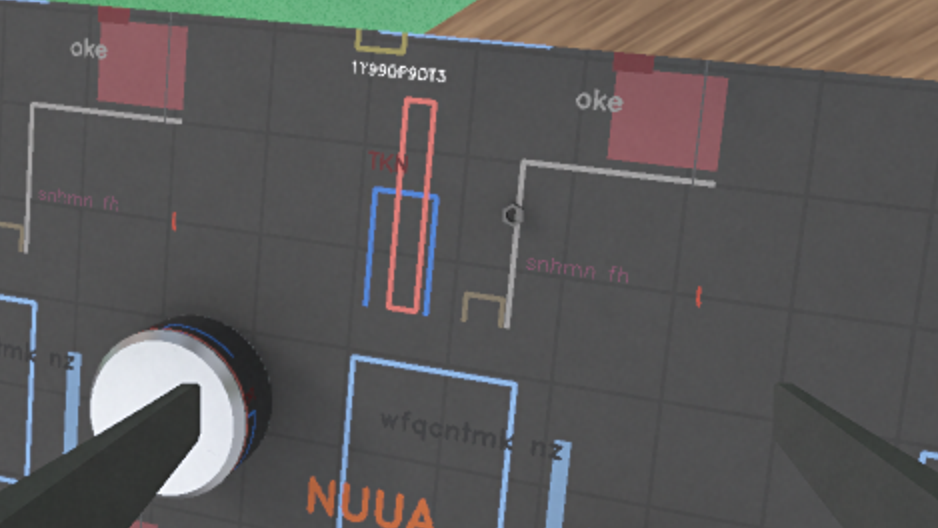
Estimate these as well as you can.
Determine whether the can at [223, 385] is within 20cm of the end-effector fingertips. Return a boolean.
false

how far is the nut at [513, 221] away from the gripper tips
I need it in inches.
It measures 8.9in.

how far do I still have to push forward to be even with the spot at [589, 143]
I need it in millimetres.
Still 217mm.

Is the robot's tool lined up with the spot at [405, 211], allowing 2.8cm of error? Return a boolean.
false

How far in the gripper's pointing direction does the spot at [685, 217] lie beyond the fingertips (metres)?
Approx. 0.210m.

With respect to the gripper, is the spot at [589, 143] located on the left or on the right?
I'd say right.

